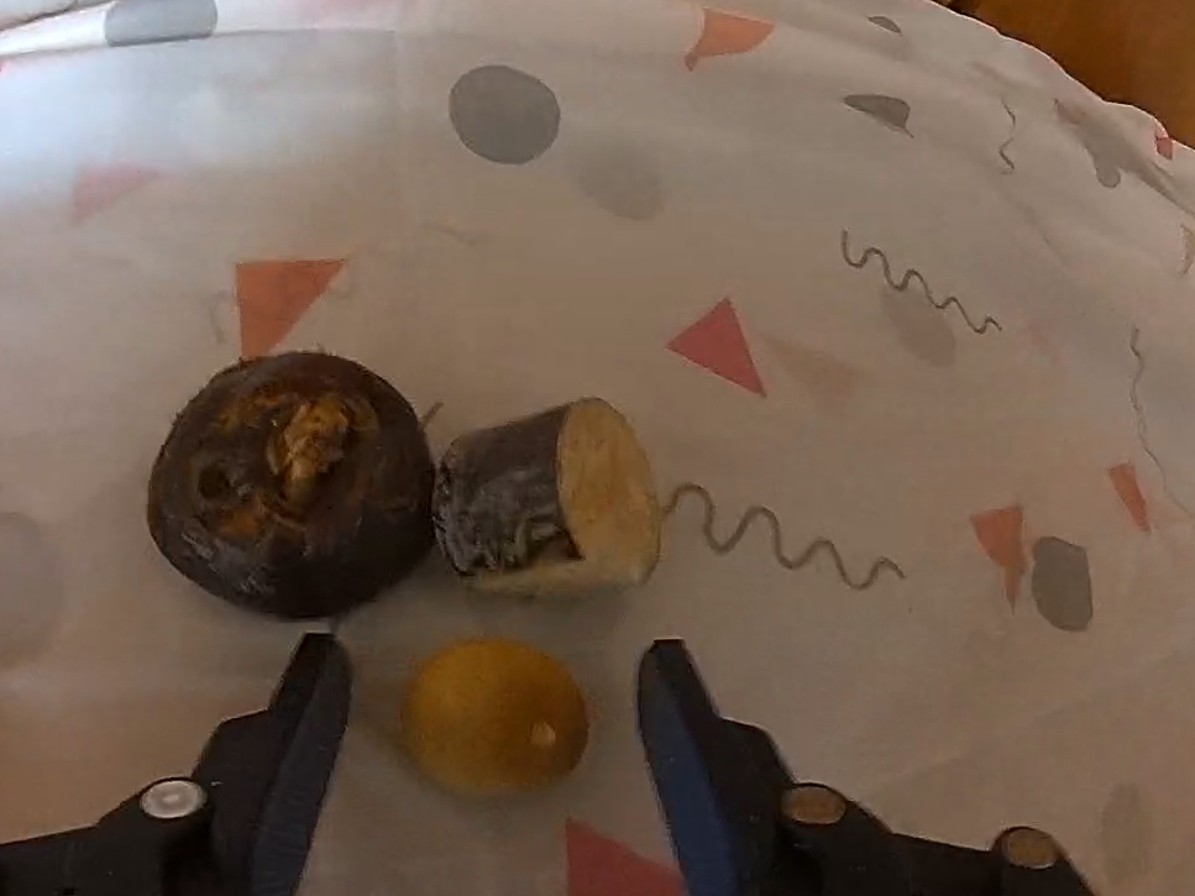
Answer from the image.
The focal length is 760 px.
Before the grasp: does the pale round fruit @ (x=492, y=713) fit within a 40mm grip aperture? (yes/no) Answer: Yes.
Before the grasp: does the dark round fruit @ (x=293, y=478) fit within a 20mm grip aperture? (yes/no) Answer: No.
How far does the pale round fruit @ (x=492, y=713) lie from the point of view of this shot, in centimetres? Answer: Approximately 11cm.
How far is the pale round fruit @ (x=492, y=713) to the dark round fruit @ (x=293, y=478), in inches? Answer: My estimate is 2in.
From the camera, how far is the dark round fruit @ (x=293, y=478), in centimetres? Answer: Its depth is about 12cm.
